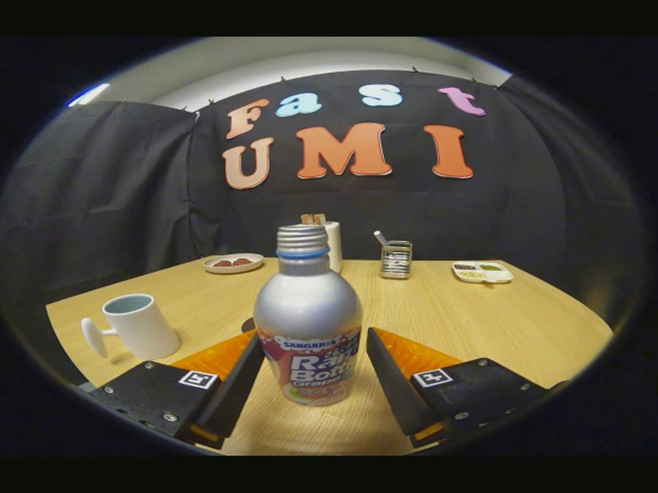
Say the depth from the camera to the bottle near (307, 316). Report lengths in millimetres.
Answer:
115
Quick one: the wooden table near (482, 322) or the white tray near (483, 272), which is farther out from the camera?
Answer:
white tray
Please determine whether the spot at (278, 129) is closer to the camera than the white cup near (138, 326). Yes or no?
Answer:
No
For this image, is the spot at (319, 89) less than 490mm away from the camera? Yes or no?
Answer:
No
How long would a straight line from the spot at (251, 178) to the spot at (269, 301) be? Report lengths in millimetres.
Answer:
1002
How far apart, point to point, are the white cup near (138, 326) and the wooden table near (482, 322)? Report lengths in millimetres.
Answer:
509
